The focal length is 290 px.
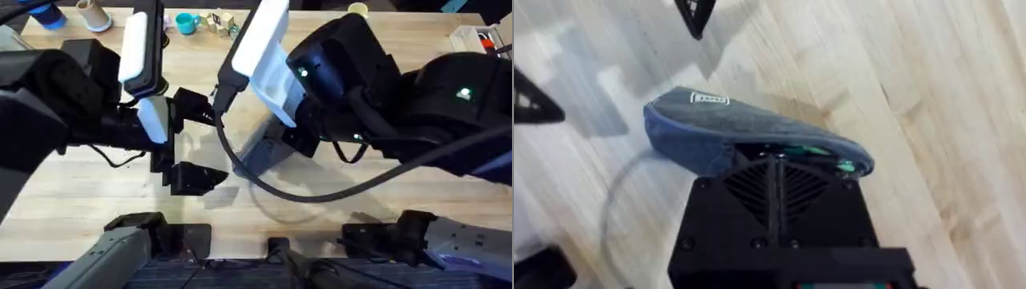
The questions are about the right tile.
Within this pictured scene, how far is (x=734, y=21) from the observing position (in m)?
0.331

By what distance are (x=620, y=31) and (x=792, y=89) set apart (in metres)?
0.194

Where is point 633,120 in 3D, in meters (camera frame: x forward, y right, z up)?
(0.311, -0.149, 0.021)

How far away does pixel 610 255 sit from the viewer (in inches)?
12.23

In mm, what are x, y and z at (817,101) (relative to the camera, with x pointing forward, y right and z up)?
(357, 54, 48)

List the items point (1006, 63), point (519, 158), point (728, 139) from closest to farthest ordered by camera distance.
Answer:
point (728, 139) → point (519, 158) → point (1006, 63)

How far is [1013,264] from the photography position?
0.433m

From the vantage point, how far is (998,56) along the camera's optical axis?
0.416 m

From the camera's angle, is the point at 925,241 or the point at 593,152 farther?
the point at 925,241

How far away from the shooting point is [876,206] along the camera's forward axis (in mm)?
380

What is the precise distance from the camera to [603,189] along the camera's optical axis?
12.07 inches

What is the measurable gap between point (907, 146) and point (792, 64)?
18.7 centimetres

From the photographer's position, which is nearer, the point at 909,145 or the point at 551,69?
the point at 551,69

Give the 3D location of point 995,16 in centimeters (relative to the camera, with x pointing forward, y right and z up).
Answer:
(41.3, 31.4, 17.5)

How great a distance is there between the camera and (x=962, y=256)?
16.24 inches

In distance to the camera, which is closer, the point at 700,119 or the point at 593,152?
the point at 700,119

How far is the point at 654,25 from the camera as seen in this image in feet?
1.023

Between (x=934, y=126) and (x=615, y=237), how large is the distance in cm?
41.3

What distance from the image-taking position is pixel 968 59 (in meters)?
0.405

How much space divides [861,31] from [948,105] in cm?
16.0

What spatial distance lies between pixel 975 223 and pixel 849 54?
11.80 inches

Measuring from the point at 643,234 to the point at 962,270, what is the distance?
1.399 ft

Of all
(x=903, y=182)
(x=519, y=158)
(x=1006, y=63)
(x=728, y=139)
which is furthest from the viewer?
(x=1006, y=63)
